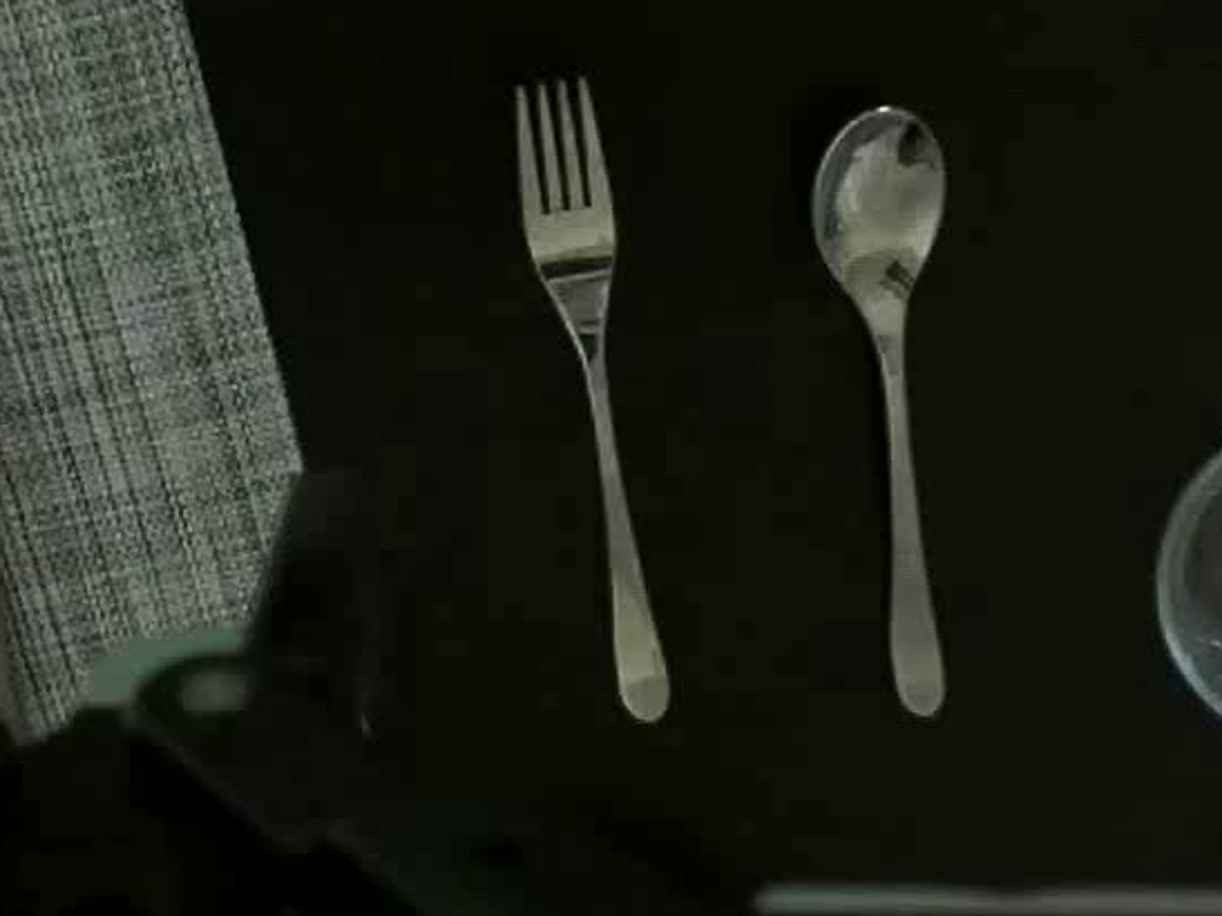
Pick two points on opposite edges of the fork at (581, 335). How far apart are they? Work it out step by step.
True span ≈ 17.5 cm
Edges: (551, 81), (626, 709)
Span in pixels = √((626 − 551)² + (709 − 81)²) = 632 px
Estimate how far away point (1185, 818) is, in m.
0.477
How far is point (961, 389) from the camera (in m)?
0.434
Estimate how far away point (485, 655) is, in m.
0.452
